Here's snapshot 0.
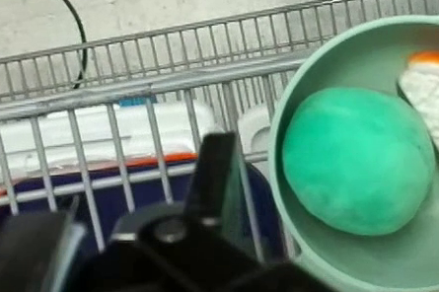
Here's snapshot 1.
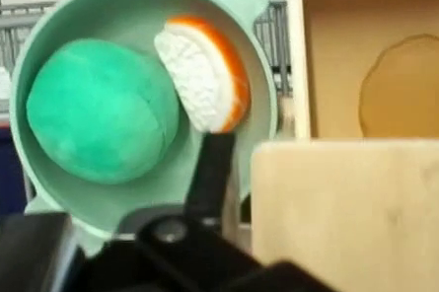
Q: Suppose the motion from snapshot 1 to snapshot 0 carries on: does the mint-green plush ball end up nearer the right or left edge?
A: right
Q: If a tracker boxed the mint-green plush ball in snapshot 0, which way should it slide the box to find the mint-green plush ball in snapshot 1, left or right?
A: left
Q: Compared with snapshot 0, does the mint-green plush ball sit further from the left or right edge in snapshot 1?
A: right
